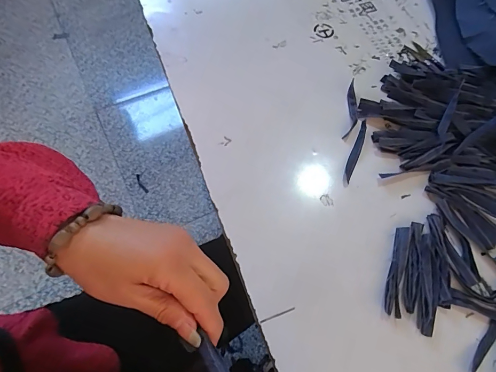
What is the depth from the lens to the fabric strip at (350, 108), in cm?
40.7
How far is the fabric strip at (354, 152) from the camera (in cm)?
38.5
